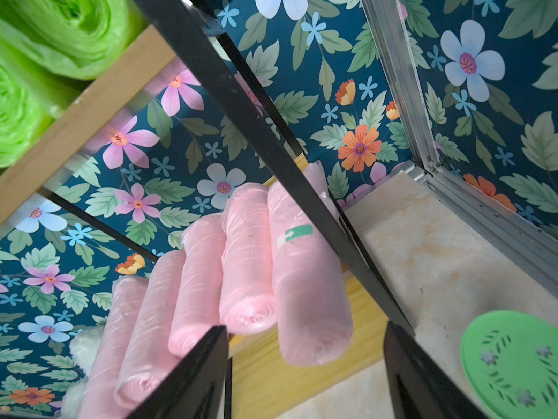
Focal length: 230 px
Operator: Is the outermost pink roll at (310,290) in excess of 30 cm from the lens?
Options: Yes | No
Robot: No
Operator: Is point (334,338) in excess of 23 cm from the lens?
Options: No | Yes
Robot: No
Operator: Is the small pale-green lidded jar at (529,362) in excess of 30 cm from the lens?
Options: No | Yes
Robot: No
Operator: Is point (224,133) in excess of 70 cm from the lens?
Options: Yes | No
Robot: No
